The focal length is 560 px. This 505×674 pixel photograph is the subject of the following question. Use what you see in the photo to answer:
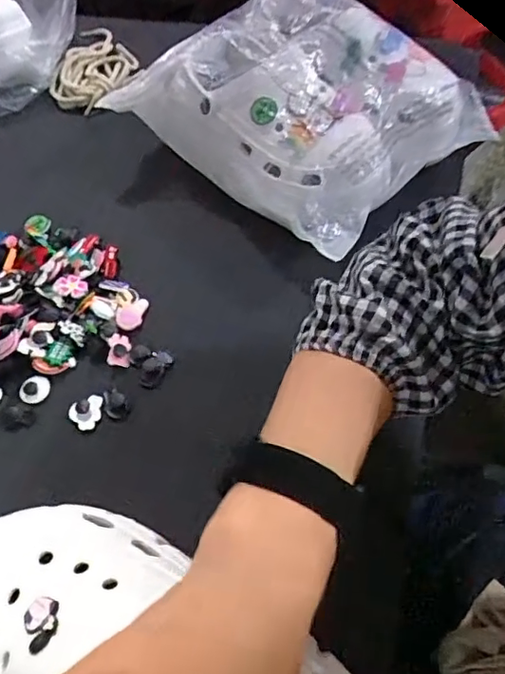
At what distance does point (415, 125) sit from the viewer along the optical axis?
49.8cm

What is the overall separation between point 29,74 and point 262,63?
328 millimetres

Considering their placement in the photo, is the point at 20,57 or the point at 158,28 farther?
the point at 158,28

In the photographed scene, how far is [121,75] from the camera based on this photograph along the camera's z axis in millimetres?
680

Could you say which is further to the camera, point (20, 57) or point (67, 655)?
point (20, 57)

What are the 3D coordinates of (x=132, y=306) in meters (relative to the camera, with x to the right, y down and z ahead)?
(-0.106, -0.027, 0.491)

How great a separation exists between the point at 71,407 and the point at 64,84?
0.439m

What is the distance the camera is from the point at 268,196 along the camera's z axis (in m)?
0.496

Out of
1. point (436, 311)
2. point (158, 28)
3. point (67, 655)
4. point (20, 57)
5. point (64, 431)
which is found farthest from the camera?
point (158, 28)

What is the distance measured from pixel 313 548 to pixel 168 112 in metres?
0.449

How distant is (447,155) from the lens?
0.543m

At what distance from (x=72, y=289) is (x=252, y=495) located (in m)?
0.304

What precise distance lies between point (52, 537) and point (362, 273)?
23.3 cm

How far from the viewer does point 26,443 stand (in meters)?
0.441

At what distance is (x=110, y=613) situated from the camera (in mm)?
279

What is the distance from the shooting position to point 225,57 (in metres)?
0.533

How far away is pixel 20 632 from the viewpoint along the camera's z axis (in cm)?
27.6

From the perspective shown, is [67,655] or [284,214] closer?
[67,655]

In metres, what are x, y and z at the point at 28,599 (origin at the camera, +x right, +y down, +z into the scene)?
(-0.116, 0.135, 0.290)

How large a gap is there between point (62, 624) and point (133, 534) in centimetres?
7.0

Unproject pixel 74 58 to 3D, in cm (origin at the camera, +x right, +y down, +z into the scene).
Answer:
(-22.3, -34.9, 69.2)

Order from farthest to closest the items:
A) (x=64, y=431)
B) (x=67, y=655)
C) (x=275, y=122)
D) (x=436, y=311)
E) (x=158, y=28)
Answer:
(x=158, y=28)
(x=275, y=122)
(x=64, y=431)
(x=436, y=311)
(x=67, y=655)

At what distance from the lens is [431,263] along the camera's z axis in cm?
31.6
